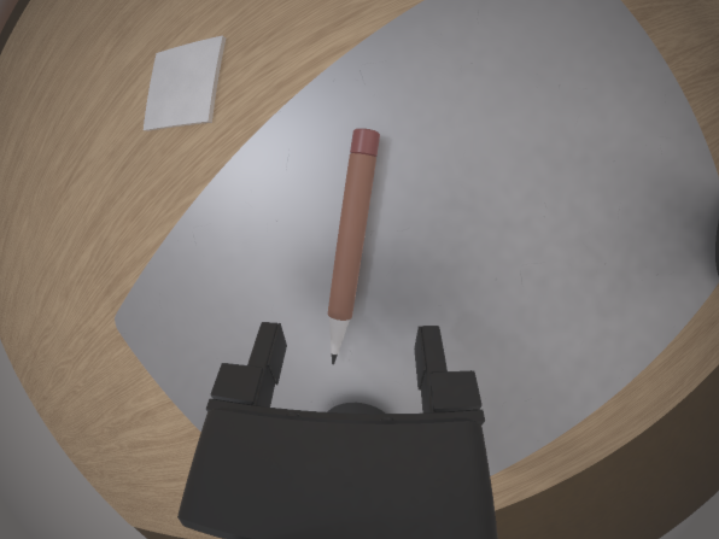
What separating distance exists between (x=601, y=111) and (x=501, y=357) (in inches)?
7.21

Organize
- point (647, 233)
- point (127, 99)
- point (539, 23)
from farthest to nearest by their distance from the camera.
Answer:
1. point (127, 99)
2. point (647, 233)
3. point (539, 23)

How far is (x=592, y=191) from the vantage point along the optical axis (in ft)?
0.512

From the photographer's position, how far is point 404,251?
0.600ft

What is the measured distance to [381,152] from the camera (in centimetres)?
17.1

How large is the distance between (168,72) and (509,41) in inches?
9.55

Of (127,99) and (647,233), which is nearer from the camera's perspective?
(647,233)

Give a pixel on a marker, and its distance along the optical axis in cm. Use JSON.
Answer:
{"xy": [351, 233], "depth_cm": 16.9}

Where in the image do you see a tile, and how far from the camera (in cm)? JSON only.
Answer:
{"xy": [183, 85], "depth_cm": 17.1}

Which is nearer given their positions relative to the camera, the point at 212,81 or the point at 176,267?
the point at 212,81

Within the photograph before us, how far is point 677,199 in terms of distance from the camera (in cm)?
14.3

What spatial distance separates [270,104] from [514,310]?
205mm

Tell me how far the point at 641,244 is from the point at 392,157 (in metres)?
0.190

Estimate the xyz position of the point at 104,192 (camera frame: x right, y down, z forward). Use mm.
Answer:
(-230, -69, 206)

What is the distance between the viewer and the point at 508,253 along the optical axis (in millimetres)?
174

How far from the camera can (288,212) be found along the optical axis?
0.187 m

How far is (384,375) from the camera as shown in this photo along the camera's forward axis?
20.4 cm

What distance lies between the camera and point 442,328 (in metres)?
0.191

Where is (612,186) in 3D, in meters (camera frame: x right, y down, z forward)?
(0.169, -0.055, 0.153)
